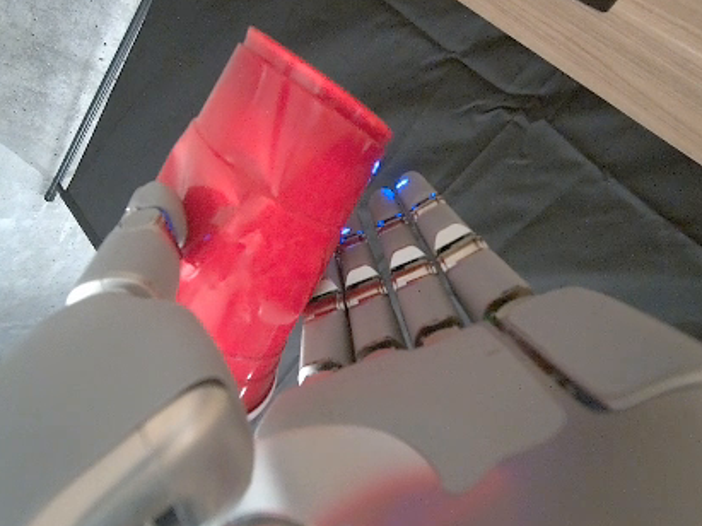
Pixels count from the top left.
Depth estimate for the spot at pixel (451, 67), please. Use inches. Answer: about 21.5 in
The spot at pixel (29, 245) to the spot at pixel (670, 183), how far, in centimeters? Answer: about 122.1 cm
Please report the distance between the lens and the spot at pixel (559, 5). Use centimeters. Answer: about 36.4 cm
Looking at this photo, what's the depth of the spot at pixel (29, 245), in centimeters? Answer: about 88.1 cm
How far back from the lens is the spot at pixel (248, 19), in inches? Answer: about 27.0 in
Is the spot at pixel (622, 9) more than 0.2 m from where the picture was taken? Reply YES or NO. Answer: YES
